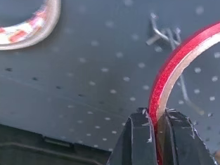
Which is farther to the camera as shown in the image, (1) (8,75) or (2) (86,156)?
(2) (86,156)

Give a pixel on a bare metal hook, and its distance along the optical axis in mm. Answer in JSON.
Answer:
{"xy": [160, 34], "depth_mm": 236}

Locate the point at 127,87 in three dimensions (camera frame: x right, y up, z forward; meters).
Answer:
(0.019, -0.007, 0.300)

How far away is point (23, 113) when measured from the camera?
33.1cm

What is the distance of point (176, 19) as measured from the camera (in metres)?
0.233

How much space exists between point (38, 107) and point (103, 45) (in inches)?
4.69

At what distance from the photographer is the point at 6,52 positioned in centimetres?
25.9

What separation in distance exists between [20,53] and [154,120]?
0.172 m

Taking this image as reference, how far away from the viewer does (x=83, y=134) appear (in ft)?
1.216

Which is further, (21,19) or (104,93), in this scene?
(104,93)

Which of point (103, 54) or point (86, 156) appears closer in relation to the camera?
point (103, 54)

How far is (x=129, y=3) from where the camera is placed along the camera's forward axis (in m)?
0.221

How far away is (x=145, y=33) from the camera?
244 mm

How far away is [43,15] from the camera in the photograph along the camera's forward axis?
21.1cm

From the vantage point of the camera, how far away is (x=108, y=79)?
0.289m

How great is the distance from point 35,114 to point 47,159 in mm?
63

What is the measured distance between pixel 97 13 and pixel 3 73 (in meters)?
0.117

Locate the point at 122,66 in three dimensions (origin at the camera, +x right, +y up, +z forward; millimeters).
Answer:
(12, 15, 275)
